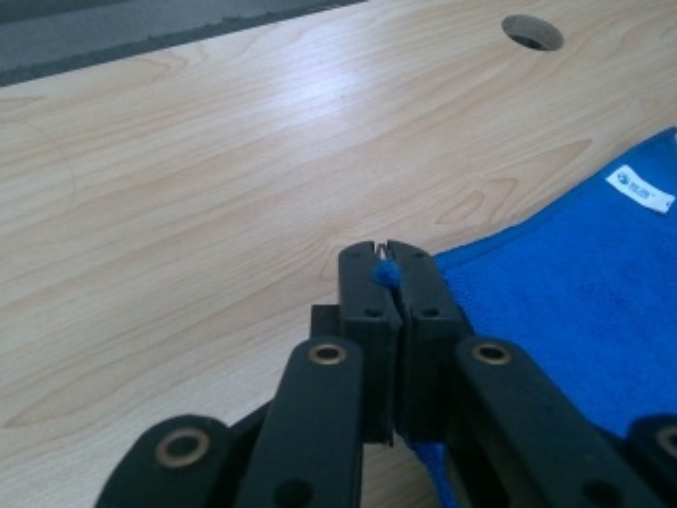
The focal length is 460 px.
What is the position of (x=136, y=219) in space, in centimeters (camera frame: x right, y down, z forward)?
(-9.3, -1.6, 20.9)

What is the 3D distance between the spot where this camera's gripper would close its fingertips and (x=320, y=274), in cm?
9.4

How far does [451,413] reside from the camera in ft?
0.252

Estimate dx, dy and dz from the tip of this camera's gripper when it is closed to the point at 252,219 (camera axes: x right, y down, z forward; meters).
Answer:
(-0.049, -0.024, 0.104)

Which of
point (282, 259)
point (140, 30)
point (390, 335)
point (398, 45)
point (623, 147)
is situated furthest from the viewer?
point (140, 30)

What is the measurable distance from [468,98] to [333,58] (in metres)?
0.091

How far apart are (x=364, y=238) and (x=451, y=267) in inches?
1.69

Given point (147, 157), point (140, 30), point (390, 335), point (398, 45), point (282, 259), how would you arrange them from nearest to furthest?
point (390, 335) < point (282, 259) < point (147, 157) < point (398, 45) < point (140, 30)

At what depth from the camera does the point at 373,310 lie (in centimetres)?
8.4

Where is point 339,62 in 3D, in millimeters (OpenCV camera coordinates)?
(1, -124, 298)

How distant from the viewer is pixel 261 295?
19.6 centimetres

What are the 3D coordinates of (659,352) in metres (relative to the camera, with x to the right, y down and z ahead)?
(0.140, 0.043, 0.200)

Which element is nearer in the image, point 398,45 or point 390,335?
point 390,335

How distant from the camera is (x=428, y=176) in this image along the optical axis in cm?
25.0

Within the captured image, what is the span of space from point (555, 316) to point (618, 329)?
29 mm

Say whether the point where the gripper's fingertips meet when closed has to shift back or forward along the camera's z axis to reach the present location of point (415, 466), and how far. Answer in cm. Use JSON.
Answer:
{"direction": "forward", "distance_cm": 5.2}

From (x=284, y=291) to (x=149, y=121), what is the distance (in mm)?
126

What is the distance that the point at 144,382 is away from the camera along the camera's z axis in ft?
0.555

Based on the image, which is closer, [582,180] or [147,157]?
[147,157]

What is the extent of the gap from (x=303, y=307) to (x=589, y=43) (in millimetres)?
323

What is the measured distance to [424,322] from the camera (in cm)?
7.8

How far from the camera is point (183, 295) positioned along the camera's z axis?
0.626 feet

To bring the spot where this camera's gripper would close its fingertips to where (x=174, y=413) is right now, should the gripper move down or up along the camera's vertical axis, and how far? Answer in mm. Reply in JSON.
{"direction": "down", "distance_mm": 50}

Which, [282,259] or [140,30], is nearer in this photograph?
[282,259]

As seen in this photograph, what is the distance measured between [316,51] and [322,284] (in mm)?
176

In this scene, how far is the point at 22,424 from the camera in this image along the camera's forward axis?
156 millimetres

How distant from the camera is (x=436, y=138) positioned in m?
0.268
